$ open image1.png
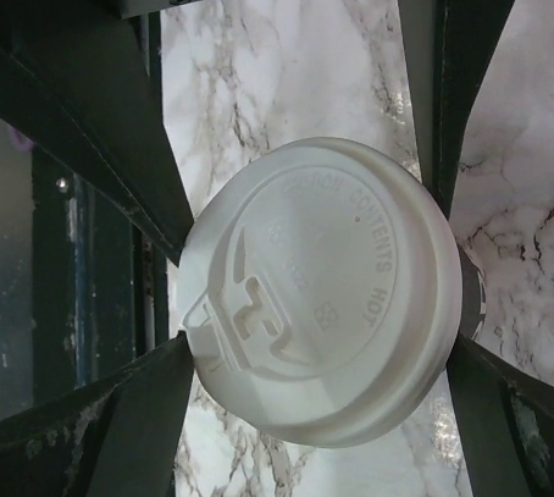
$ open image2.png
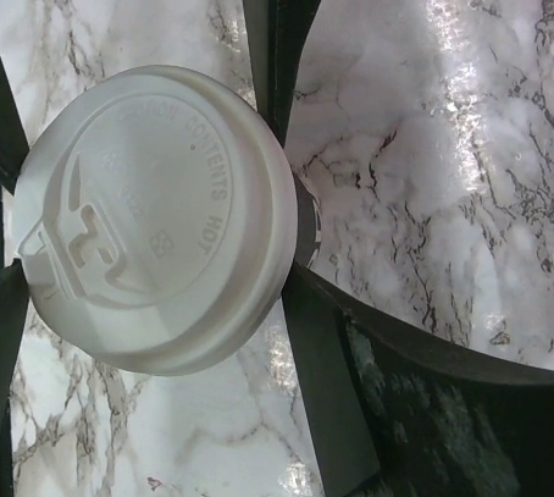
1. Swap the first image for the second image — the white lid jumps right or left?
Left.
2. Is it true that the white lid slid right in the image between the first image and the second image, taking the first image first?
No.
